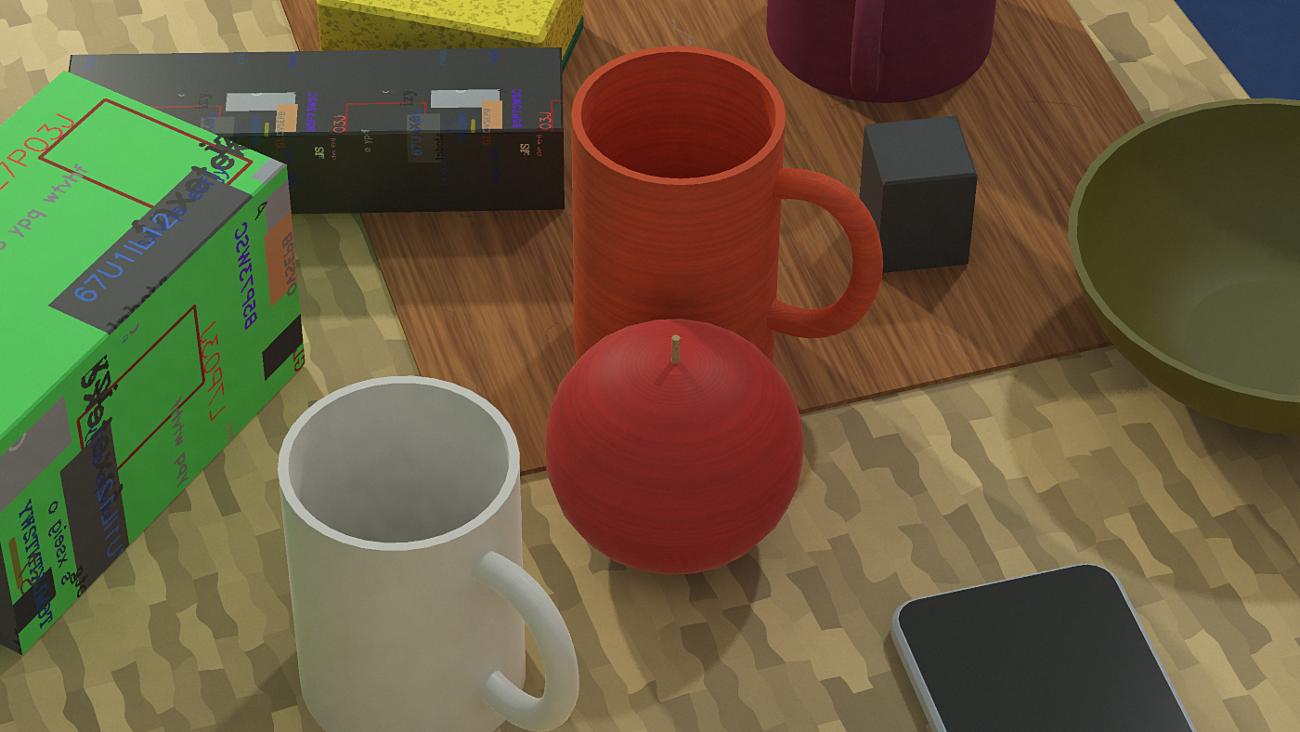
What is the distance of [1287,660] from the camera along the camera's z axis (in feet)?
3.39

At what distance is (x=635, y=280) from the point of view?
1.06 metres

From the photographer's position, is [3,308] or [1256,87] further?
[1256,87]

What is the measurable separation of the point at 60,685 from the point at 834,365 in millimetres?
285

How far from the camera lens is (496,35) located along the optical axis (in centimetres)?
119.2

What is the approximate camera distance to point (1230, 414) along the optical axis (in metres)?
1.06

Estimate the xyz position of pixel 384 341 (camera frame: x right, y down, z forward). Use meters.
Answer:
(-0.092, -0.009, 1.132)

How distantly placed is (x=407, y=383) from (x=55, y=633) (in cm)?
15.0

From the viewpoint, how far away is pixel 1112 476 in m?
1.09

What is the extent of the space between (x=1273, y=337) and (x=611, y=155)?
23.7 centimetres

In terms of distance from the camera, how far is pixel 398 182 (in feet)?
3.82

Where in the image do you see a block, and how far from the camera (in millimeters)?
(919, 191), 1129 millimeters

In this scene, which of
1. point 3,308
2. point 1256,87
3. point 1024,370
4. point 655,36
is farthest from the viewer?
point 1256,87

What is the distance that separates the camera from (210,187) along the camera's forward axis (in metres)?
1.05

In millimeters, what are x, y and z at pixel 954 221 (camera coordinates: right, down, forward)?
(106, -50, 1142)

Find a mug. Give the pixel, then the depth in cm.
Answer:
(695, 222), 104.4 cm

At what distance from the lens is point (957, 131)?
1.14 m

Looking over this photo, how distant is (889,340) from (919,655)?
147 mm

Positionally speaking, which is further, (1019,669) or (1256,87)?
(1256,87)
